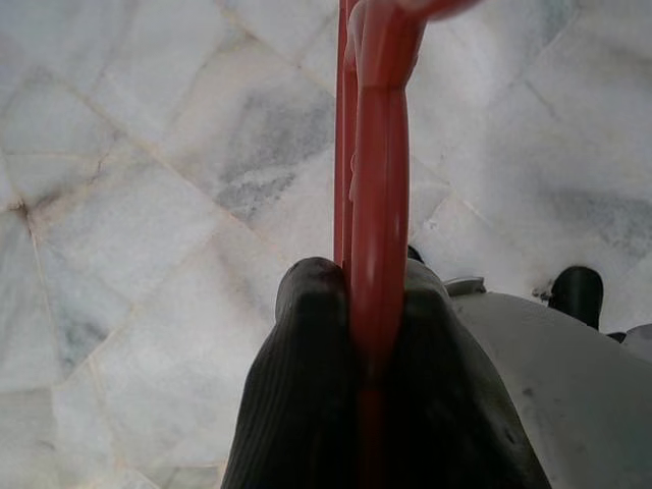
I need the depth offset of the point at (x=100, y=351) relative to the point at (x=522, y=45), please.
About 10.0 centimeters.
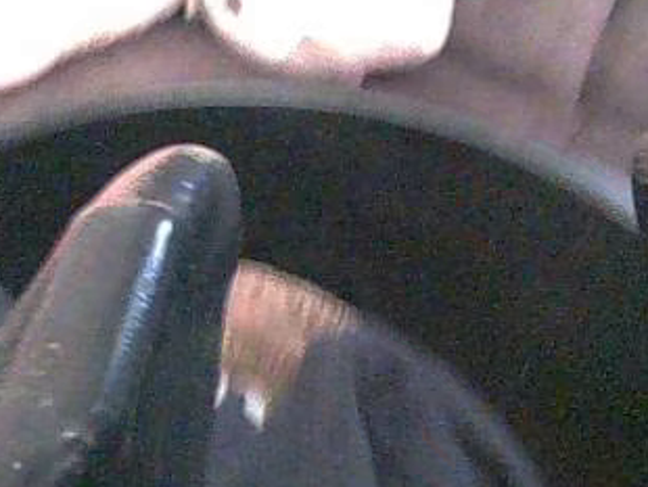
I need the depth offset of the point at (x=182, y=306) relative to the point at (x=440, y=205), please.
About -22.0 centimeters.
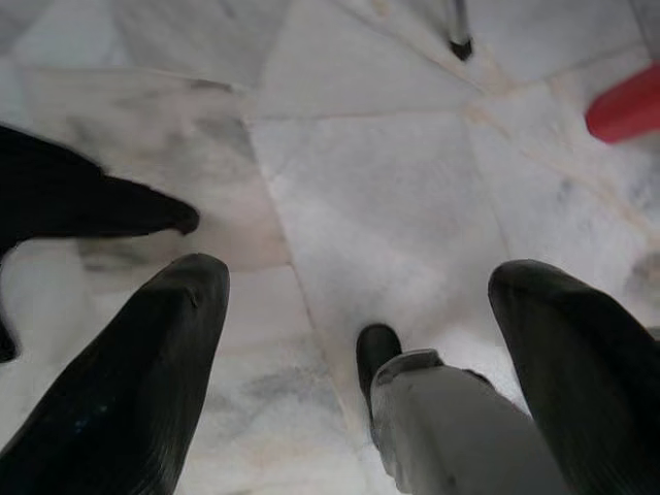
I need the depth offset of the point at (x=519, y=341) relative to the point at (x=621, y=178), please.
About -56.1 centimeters.
